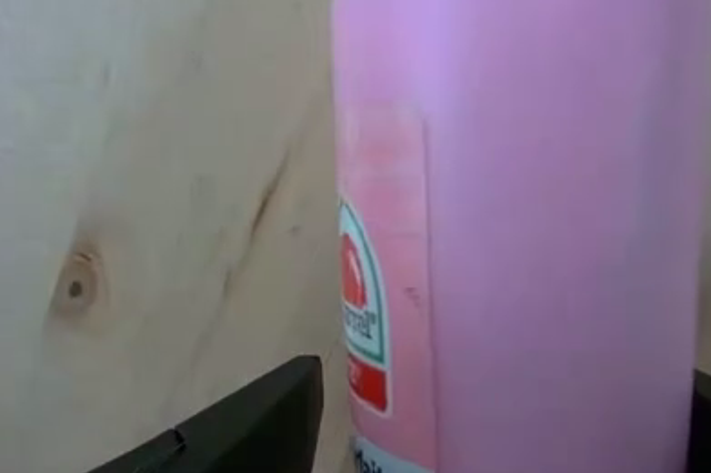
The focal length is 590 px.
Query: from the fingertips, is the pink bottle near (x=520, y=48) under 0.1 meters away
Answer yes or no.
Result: Yes
